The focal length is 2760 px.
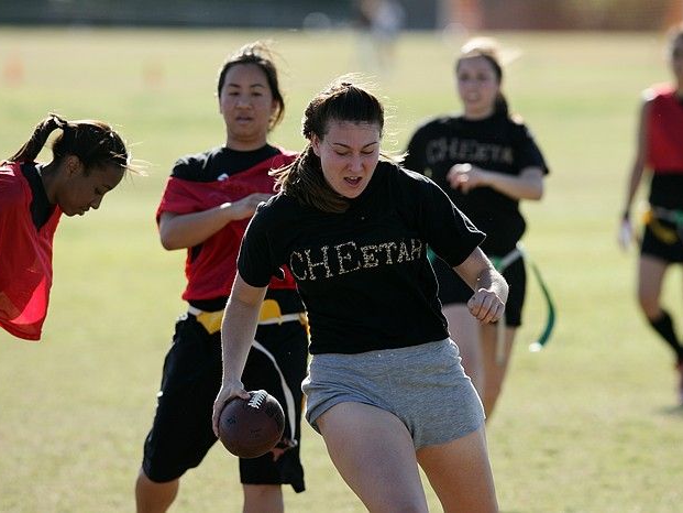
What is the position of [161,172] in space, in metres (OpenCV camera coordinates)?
(-3.03, -1.41, 46.42)

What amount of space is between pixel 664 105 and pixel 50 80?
53.0m

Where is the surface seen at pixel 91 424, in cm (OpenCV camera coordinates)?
(-153, 103, 1693)

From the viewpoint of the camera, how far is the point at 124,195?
142 ft

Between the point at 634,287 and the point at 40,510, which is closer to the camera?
the point at 40,510

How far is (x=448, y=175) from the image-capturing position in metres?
14.0

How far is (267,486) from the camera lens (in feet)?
35.0

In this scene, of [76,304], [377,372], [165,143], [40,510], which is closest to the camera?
[377,372]

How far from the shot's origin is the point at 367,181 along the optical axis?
890 cm

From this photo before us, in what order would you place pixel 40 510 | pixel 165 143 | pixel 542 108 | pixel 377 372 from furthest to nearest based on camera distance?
pixel 542 108 → pixel 165 143 → pixel 40 510 → pixel 377 372

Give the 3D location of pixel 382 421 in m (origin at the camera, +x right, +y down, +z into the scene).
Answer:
(0.13, 0.52, 8.75)

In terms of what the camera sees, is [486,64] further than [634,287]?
No

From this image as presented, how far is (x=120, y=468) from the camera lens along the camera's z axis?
48.2ft

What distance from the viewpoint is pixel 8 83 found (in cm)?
6797

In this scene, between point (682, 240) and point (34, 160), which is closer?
point (34, 160)

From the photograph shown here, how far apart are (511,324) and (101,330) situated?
33.5 ft

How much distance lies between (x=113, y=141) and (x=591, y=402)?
8.86 m

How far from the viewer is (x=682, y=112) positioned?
18616 mm

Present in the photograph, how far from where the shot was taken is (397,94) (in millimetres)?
65808

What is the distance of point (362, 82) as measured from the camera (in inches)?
366

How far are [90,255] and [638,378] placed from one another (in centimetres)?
1270

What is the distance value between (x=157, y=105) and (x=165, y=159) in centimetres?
1534

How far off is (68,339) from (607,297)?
257 inches
